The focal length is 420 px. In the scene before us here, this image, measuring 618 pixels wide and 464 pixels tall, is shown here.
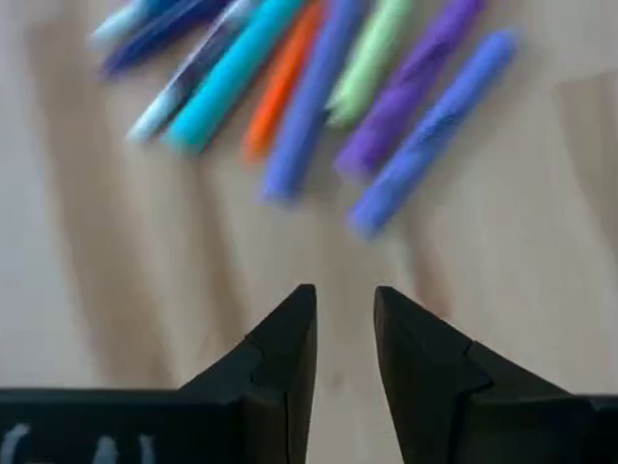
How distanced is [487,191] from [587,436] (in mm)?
192

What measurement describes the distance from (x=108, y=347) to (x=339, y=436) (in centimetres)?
12.9

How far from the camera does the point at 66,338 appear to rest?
21.9 centimetres

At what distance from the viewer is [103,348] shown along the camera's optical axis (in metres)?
0.22

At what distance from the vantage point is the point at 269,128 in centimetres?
21.1

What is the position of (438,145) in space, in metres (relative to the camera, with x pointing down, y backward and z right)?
(-0.042, -0.203, 0.063)

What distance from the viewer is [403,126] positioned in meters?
0.21

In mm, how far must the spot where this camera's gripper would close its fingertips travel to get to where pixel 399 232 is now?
112

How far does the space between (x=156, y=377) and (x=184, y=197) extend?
9.5cm

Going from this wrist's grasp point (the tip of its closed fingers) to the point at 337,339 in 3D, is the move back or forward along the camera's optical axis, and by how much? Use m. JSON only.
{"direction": "forward", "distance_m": 0.105}

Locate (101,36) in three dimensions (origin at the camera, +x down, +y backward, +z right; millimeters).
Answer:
(-102, -218, -108)

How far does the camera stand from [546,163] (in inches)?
8.33

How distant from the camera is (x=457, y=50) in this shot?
210 millimetres

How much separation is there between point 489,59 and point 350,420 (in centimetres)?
19.2

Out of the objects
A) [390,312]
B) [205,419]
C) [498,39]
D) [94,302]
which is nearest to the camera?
[205,419]

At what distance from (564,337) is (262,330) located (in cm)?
19.7

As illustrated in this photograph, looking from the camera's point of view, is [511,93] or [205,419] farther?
[511,93]

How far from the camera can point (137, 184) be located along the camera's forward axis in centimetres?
21.8

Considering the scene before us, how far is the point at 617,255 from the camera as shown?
0.21 m

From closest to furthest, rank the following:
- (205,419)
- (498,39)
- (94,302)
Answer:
(205,419) < (498,39) < (94,302)

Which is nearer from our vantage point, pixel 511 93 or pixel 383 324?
pixel 383 324

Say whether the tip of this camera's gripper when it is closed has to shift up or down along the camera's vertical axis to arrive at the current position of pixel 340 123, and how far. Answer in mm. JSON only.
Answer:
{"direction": "up", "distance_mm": 75}

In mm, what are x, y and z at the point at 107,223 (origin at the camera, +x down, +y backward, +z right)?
(-4, -219, -105)

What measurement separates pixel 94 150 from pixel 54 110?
0.099ft

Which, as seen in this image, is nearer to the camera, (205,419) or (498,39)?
(205,419)

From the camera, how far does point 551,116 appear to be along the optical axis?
0.694 feet

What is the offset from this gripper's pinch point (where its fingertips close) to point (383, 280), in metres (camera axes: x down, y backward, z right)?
(0.005, -0.105, 0.027)
